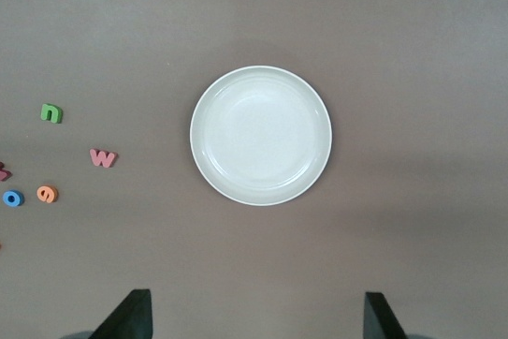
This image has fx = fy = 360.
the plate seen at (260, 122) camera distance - 52.1 centimetres
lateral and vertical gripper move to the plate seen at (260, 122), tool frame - left: 2.1 centimetres and up: 8.4 centimetres
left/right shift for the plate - left: 2.1 centimetres
